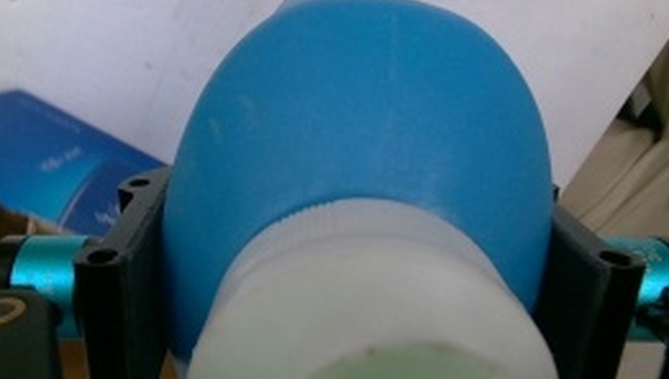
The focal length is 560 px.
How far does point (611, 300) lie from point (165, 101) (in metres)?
0.352

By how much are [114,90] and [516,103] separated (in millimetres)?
350

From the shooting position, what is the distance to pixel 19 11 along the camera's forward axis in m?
0.362

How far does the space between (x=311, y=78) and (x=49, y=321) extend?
48 mm

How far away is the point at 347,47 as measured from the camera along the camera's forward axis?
82 mm

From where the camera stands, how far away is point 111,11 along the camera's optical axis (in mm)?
366

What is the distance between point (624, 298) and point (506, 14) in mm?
339

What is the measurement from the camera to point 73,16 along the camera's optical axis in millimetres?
365

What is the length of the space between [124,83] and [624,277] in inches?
14.34

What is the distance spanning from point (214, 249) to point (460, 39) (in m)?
0.049

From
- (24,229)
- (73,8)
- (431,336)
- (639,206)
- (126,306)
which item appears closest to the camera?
(431,336)

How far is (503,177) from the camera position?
85 millimetres

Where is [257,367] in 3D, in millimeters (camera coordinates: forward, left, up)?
(54, 8, -17)

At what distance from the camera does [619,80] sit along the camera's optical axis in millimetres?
404

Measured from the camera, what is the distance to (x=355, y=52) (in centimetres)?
8.2

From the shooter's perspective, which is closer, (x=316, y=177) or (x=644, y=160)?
(x=316, y=177)

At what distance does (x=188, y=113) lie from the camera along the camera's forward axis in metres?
0.390

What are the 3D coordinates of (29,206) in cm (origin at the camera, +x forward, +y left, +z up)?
(23.8, 13.8, -0.8)

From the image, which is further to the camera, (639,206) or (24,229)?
(639,206)

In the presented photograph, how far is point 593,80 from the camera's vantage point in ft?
1.322

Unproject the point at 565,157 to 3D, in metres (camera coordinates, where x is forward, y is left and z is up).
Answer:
(0.418, -0.165, 0.023)

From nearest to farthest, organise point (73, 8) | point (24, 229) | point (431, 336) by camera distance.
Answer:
point (431, 336)
point (73, 8)
point (24, 229)
